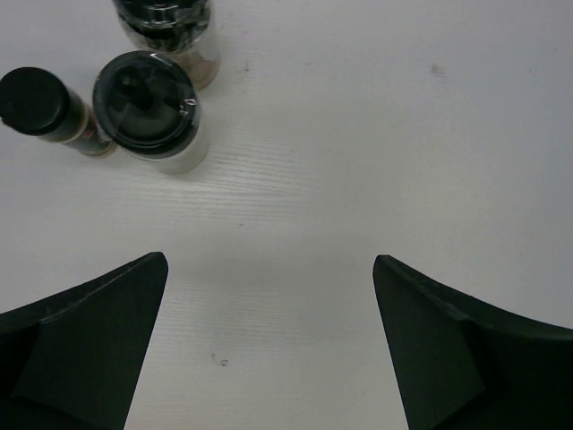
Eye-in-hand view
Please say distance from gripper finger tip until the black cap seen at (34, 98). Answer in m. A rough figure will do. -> Distance from the claw tips to the black cap seen at (34, 98) is estimated at 0.18 metres.
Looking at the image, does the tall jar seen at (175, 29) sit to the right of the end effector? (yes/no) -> No.
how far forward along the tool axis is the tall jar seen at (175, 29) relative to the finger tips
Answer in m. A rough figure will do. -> The tall jar seen at (175, 29) lies ahead of the gripper tips, along the gripper axis, by 0.14 metres.
